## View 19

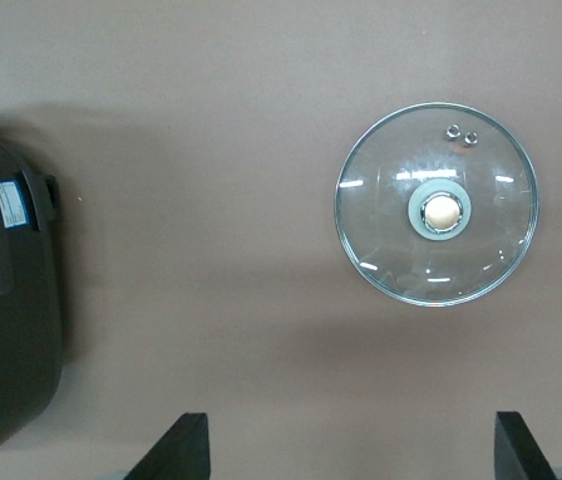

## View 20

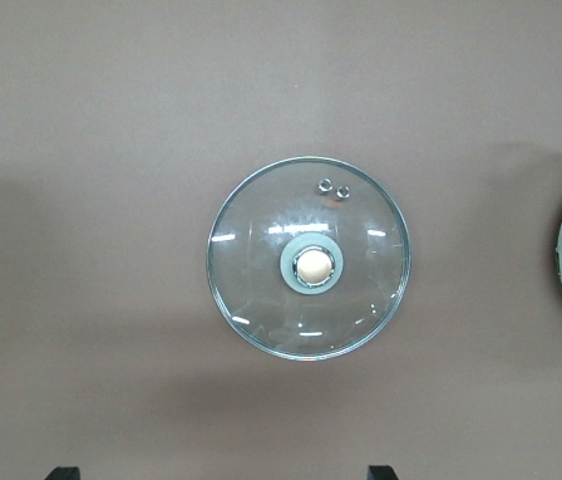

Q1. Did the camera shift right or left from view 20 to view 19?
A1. left

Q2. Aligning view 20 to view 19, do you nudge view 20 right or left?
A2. right

